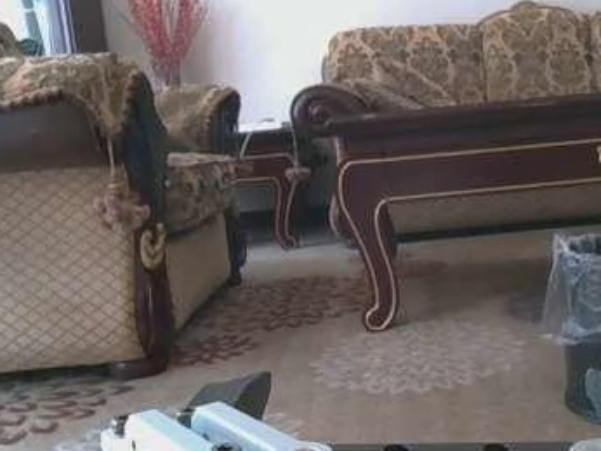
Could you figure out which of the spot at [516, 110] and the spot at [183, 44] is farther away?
The spot at [183, 44], it's more distant.
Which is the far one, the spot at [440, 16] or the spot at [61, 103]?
I think the spot at [440, 16].
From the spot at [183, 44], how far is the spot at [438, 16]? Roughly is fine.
About 1.3 m.
